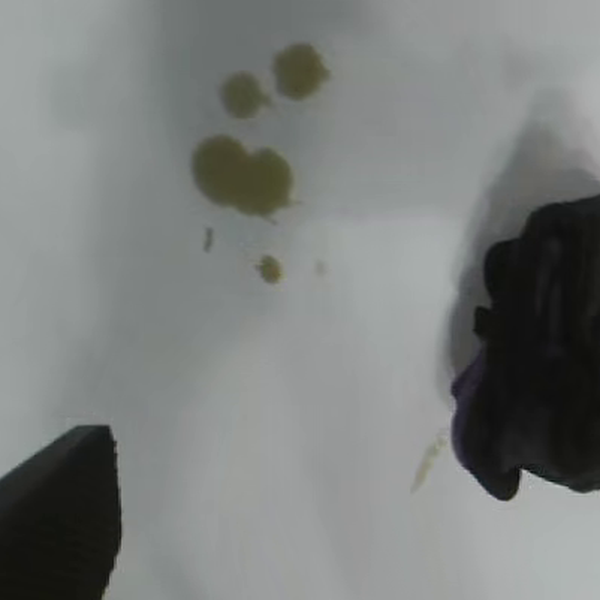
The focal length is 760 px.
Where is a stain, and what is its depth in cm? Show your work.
Location: (249, 181)
Edges: (193, 161), (290, 191)
Size in pixels = √((290 − 193)² + (191 − 161)²) = 102 px
Actual size ≈ 4.0 cm
Distance from the camera = focal length × actual size / size in pixels = 760 × 4.0 / 102 = 29.8 cm
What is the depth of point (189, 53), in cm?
28.5
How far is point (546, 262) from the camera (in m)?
0.217
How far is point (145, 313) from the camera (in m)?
0.309
